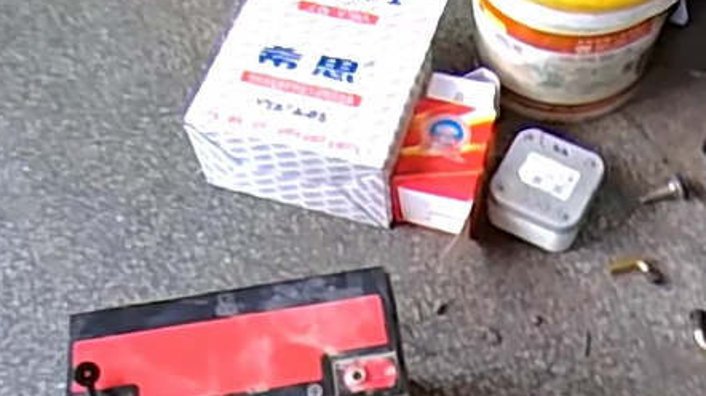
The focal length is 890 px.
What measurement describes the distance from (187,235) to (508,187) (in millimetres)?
253

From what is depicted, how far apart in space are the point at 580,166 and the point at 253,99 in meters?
0.25

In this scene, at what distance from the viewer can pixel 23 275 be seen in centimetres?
70.0

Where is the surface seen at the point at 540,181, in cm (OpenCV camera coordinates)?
(13.7, -1.2, 65.0)

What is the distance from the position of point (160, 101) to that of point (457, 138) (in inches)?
10.77

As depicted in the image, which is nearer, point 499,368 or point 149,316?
point 149,316

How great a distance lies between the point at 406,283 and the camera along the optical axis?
2.194 ft

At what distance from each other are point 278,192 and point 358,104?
0.10 meters

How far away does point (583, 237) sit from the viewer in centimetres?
67.8

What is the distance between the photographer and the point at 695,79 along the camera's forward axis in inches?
29.08

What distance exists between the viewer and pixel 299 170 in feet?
2.17

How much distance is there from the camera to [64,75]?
2.621 ft

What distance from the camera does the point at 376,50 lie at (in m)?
0.67

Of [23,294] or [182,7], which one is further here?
[182,7]

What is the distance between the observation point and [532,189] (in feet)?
2.12

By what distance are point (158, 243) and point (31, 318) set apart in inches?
4.33

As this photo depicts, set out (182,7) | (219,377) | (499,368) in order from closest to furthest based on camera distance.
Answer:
1. (219,377)
2. (499,368)
3. (182,7)

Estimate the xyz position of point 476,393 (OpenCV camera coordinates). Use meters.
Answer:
(0.086, 0.136, 0.624)

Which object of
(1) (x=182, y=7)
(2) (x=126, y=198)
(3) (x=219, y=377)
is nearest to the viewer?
(3) (x=219, y=377)

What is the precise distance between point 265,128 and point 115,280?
17.2 centimetres

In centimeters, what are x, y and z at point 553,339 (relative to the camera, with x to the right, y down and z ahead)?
(14.3, 10.1, 63.9)

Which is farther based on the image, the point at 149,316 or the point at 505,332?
the point at 505,332

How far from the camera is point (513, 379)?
627mm
